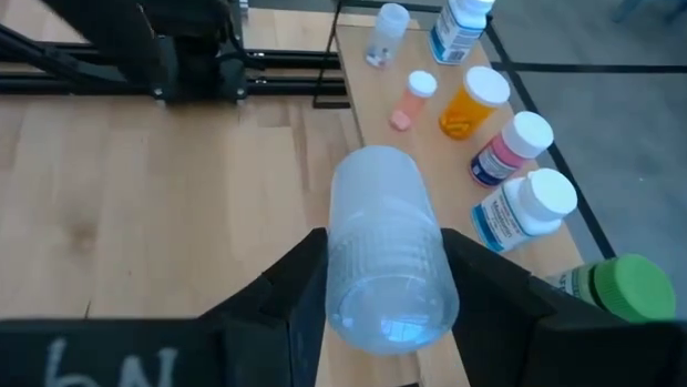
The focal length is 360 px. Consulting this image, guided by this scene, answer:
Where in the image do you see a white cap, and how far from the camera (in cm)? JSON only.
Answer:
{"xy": [529, 133], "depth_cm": 29.9}

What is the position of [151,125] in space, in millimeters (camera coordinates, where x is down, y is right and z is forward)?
(-91, -258, 477)

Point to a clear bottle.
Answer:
[386,250]

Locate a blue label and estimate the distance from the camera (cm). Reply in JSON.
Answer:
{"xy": [452, 43], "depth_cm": 40.0}

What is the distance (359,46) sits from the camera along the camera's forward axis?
416mm

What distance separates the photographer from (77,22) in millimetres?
75

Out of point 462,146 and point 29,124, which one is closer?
point 462,146

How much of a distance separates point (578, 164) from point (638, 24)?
1.67 metres

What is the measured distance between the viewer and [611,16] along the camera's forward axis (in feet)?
8.19

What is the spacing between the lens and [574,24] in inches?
91.48

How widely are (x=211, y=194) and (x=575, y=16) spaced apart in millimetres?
2874

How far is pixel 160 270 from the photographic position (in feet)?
1.30

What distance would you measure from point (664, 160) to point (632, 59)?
83.8 centimetres

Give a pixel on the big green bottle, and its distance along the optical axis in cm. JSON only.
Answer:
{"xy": [617, 288], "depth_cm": 22.5}

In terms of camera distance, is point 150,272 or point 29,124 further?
point 29,124

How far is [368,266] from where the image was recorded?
83 millimetres

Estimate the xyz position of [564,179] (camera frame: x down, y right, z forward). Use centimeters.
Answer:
(-1.1, 17.0, 27.2)

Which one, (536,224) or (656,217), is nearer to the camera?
(536,224)

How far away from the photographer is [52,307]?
36.0 centimetres

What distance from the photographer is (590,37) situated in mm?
2291

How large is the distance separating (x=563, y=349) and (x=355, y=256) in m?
0.05
